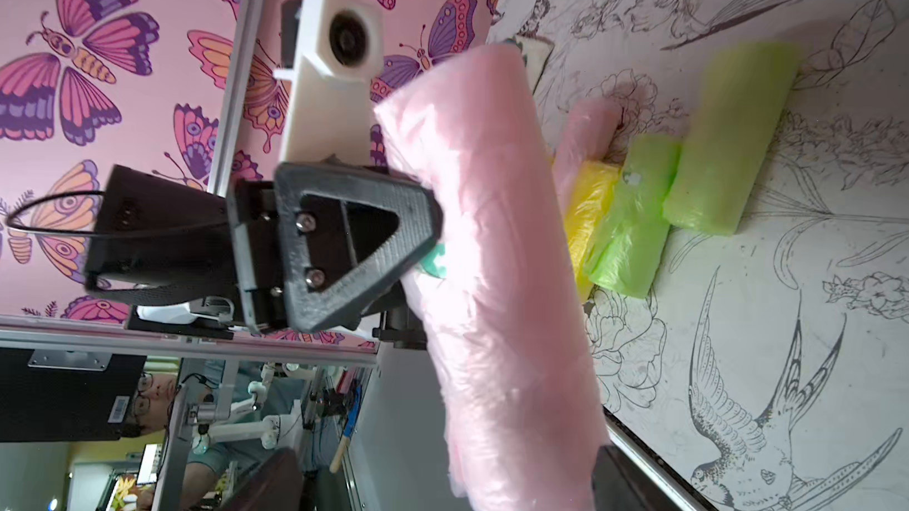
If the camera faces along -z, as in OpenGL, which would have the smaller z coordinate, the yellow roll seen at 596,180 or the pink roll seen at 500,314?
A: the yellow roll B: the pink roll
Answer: A
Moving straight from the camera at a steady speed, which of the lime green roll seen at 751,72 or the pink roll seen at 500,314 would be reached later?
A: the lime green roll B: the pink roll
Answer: A
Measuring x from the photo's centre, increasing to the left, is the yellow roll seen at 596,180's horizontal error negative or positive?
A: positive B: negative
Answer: B
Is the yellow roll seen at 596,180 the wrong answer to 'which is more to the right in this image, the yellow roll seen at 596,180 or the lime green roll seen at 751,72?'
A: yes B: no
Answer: A
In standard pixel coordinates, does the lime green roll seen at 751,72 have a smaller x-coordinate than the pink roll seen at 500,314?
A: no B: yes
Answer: A
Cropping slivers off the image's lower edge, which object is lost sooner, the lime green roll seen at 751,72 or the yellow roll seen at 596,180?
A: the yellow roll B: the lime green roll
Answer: A
